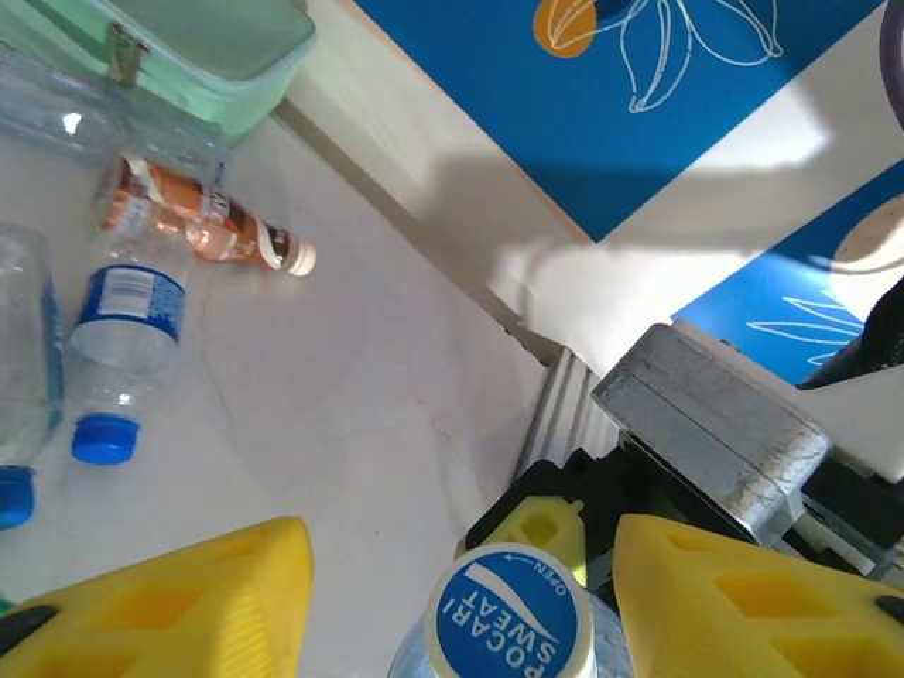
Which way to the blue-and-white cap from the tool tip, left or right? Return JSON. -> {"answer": "right"}
